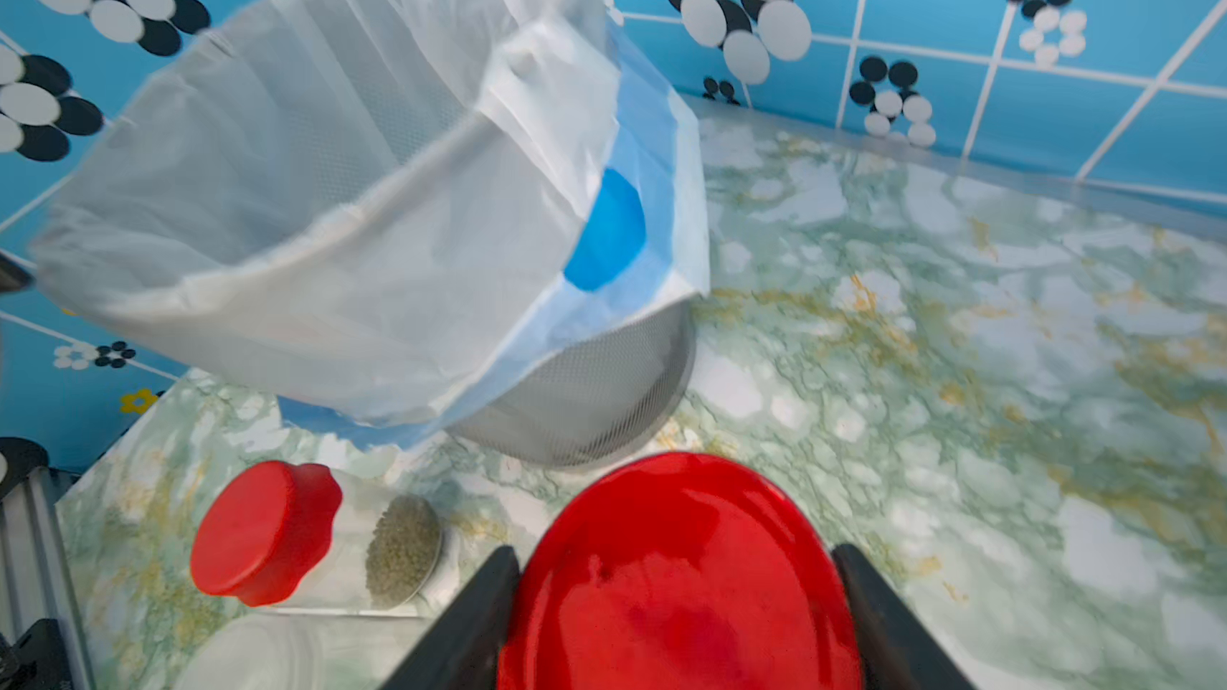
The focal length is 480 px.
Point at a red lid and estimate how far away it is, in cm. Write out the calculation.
Position in the image: (263, 536)
Endpoints: (207, 513), (328, 547)
Size in the image = √((328 - 207)² + (547 - 513)²) = 126 px
Real size ≈ 6.9 cm
Distance from the camera = focal length × real size / size in the image = 480 × 6.9 / 126 = 26.3 cm
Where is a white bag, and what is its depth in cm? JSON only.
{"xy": [254, 163], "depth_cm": 25.5}
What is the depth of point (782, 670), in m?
0.07
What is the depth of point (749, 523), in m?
0.08
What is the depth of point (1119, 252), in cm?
34.4
